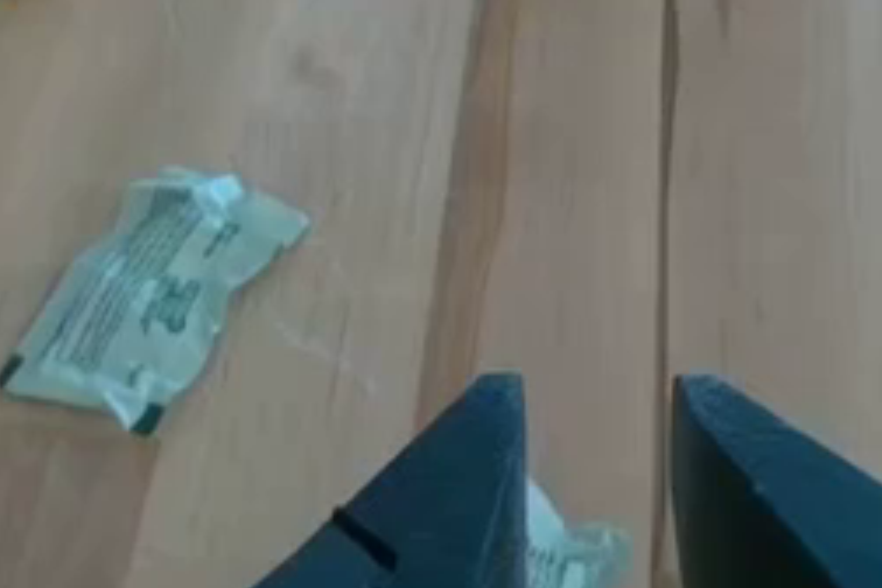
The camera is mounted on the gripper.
camera-to-paper seen at (120, 337) distance: 8.1 in
